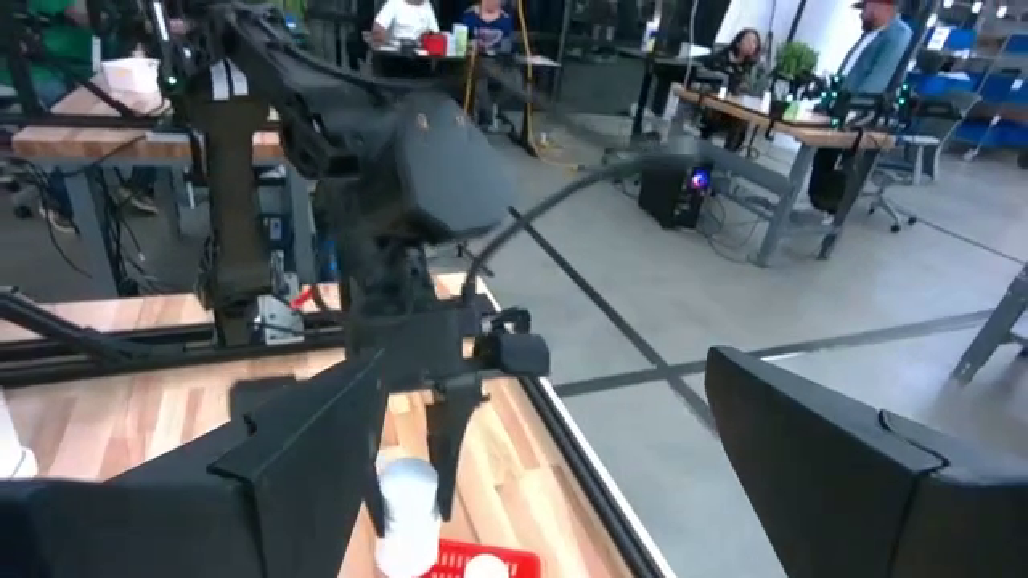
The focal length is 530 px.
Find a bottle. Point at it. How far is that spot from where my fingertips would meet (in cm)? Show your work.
Where the fingertips would meet: pixel (562, 373), depth ~ 10.9 cm
Bottle: pixel (408, 480), depth ~ 30.5 cm
Ahead = object depth - fingertip depth = 30.5 - 10.9 = 19.6 cm
Right of the fingertips ~ -7.0 cm
Down from the fingertips ~ 9.6 cm
Straight-line distance = sqrt(ahead**2 + right**2 + down**2) = sqrt(19.6**2 + (-7.0)**2 + 9.6**2) = 22.9 cm
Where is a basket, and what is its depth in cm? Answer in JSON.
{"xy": [458, 553], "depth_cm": 45.7}
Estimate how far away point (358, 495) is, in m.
0.090
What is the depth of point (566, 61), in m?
4.828
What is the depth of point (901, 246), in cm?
388.6
